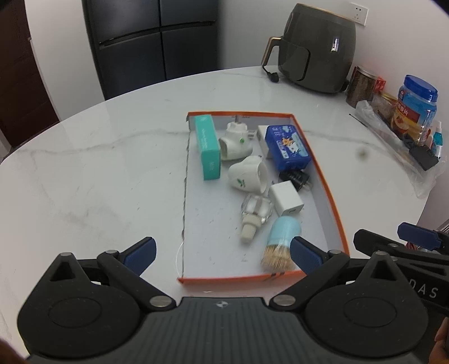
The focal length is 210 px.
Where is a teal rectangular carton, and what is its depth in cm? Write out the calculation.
Location: (206, 137)
Edges: (198, 148), (218, 145)
Span in the image = √((218 - 198)² + (148 - 145)²) = 20 px
Physical span ≈ 3.1 cm
Depth = focal length × physical span / span in the image = 210 × 3.1 / 20 = 32.5 cm
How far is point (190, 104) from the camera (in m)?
0.516
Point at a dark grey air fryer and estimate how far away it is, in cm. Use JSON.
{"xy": [317, 43], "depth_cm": 46.6}
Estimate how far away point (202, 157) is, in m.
0.319
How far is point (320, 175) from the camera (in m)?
0.323
